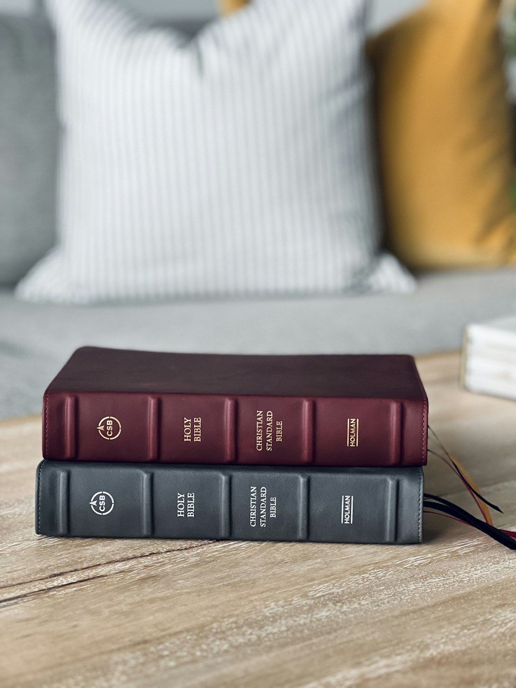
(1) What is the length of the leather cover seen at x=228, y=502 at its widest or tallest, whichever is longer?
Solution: about 23.7 centimeters
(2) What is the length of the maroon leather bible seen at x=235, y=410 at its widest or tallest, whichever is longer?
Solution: about 23.3 centimeters
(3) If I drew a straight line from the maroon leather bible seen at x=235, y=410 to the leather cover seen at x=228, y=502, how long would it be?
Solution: about 5.7 centimeters
